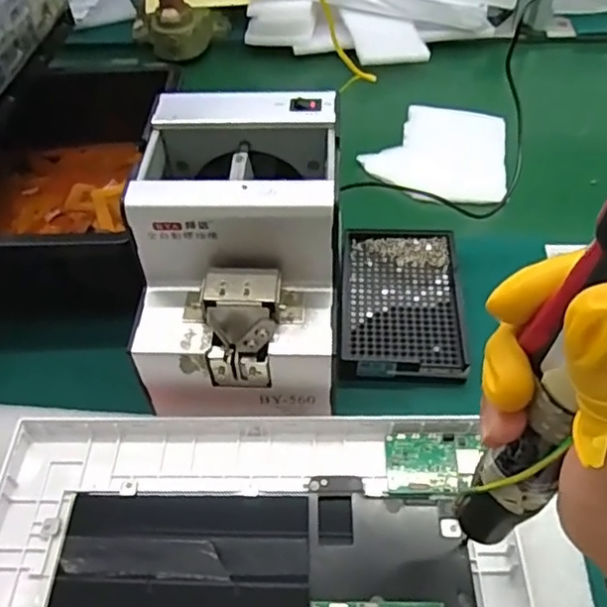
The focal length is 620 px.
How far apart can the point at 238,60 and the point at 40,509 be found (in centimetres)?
61.2

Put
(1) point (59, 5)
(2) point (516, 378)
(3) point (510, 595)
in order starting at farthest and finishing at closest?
(1) point (59, 5) > (3) point (510, 595) > (2) point (516, 378)

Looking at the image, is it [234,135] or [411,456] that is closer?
[411,456]

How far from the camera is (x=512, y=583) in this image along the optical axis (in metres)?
0.332

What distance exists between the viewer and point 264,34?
768 millimetres

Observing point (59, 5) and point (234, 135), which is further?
point (59, 5)

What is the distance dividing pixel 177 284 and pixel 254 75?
48.0 cm

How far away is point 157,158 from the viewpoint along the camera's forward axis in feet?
1.328

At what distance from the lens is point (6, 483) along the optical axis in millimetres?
369

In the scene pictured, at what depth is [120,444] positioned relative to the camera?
1.295ft

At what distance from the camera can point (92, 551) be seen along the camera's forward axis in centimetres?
117.9

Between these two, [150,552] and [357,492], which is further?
[150,552]

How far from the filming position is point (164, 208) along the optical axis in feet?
1.174

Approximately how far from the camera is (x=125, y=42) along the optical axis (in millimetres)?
794

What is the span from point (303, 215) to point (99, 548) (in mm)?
1060

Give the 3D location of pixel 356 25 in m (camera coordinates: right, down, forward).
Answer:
(0.062, -0.328, 0.758)

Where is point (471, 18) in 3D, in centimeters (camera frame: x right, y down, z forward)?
(20.0, -33.9, 76.7)

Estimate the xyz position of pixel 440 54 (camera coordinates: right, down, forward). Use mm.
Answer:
(172, -313, 805)

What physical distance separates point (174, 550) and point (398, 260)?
0.900 meters

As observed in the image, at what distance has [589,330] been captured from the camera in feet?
0.510

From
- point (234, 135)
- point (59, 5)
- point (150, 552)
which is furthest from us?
point (150, 552)

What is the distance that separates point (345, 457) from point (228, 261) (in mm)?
145

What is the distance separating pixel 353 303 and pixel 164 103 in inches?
7.68
